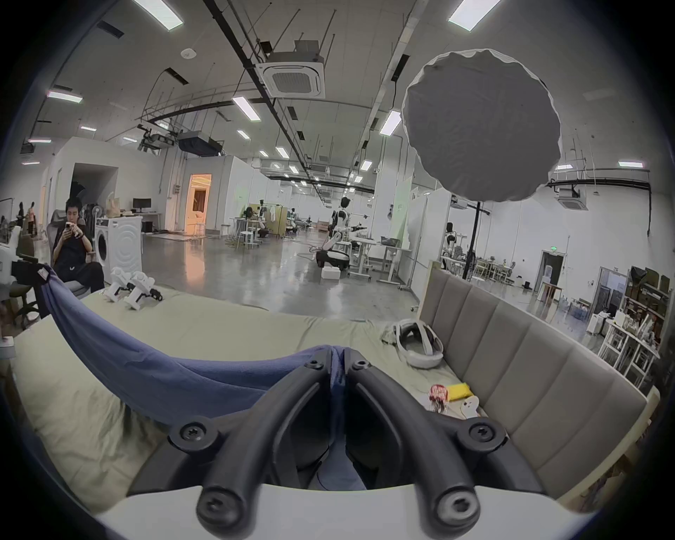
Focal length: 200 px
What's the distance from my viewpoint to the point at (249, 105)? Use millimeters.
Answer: 3069 mm or so.
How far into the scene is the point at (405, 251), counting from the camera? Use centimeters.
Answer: Close to 398.8 cm.
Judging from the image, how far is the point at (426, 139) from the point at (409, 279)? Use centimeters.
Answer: That's roughly 295.2 cm.
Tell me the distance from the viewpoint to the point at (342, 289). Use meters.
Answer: That's 3.144 m.
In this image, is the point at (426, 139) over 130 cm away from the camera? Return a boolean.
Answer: False
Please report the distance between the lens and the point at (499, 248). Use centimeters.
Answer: Estimated at 634.0 cm.
